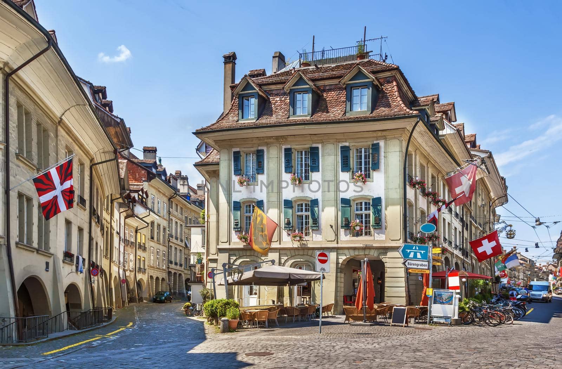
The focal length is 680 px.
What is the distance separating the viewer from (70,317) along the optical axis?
26531mm

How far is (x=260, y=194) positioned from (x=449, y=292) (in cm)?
1270

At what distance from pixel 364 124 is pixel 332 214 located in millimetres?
4719

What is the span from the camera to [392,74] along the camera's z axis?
114 ft

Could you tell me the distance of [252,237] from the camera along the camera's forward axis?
109ft

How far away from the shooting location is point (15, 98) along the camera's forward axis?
20.2m

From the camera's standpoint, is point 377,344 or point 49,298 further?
point 49,298

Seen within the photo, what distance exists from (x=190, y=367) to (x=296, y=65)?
105 ft

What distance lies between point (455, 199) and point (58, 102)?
17.8 meters

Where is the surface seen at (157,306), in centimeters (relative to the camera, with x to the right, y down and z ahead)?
(-959, 943, 5303)

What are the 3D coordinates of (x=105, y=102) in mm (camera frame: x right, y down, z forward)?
(-12323, -5761, 48094)

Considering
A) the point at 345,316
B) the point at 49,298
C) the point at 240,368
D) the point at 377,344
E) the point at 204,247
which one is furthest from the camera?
the point at 204,247

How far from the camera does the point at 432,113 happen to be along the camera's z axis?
37625 mm

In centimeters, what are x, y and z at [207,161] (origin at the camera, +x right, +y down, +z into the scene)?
(-445, -136, 4125)

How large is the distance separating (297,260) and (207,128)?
837 cm

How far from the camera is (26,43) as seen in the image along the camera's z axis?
62.3ft

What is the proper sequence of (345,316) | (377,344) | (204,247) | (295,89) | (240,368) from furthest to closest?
(204,247)
(295,89)
(345,316)
(377,344)
(240,368)

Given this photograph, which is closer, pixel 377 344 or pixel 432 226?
pixel 377 344

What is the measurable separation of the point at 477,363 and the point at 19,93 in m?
15.2

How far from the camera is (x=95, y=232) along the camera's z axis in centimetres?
3438

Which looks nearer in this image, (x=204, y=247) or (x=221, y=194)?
(x=221, y=194)

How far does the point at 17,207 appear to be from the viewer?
2044cm

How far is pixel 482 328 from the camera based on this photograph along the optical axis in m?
24.5
